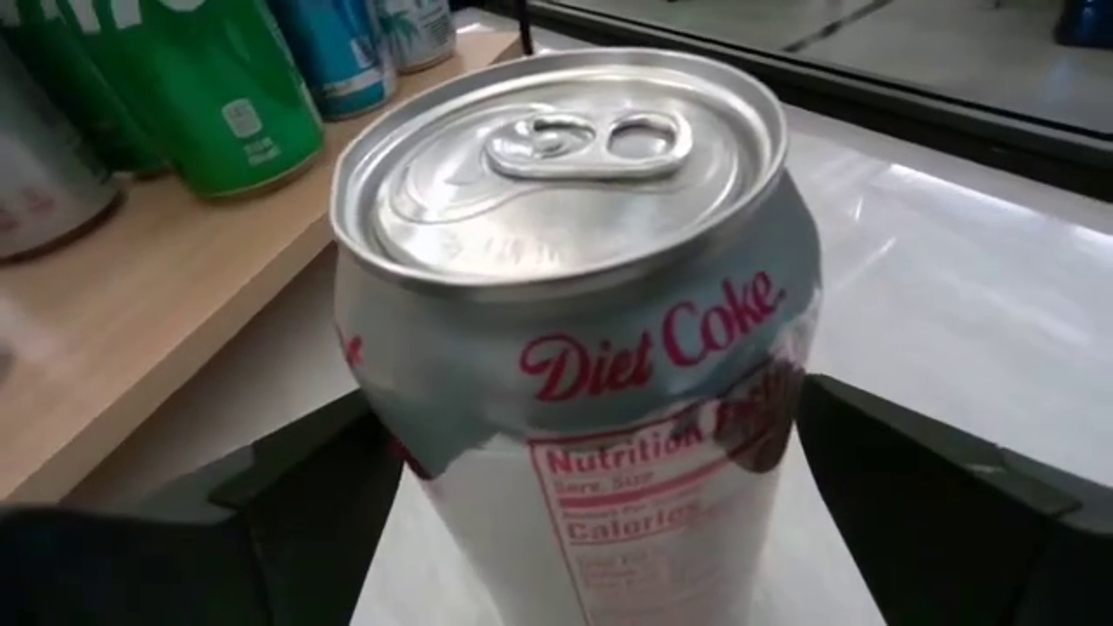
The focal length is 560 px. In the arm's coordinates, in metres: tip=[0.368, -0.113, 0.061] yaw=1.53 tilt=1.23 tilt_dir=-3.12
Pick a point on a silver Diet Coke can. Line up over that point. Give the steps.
Silver Diet Coke can: at (574, 331)
Going straight down, the gripper lands at: (609, 408)
Offset right in the picture ≈ 0.000 m
Offset up in the picture ≈ -0.026 m (as if seen from straight overhead; perspective puts the point's pixel above the landing spot)
Picture right, in the arm's axes = (cos(yaw), sin(yaw)) = (cos(1.53), sin(1.53)) = (0.041, 0.999)
Picture up, in the arm's axes = (-sin(yaw), cos(yaw)) = (-0.999, 0.041)
Move = offset right × picture right + offset up × picture up = 0.000 × (0.041, 0.999) + (-0.026) × (-0.999, 0.041) = (0.026, -0.001) m
New position = tip + move = (0.368, -0.113) + (0.026, -0.001) = (0.394, -0.114) m
Distance to move = √(0.026² + (-0.001)²) = 0.026 m
Lined up before the move (within 0.02 m)? 0.026 ≥ 0.02, so no
